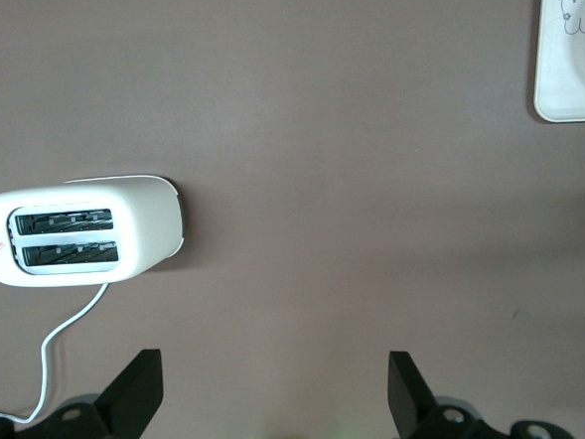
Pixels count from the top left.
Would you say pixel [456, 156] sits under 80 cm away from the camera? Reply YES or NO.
YES

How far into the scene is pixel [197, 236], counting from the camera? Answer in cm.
approximately 63.8 cm

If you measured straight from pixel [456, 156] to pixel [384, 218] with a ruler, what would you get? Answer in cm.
approximately 14.2 cm

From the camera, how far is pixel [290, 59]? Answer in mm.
approximately 582 mm

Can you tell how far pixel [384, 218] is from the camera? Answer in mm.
approximately 607 mm

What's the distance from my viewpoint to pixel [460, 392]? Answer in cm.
approximately 64.3 cm

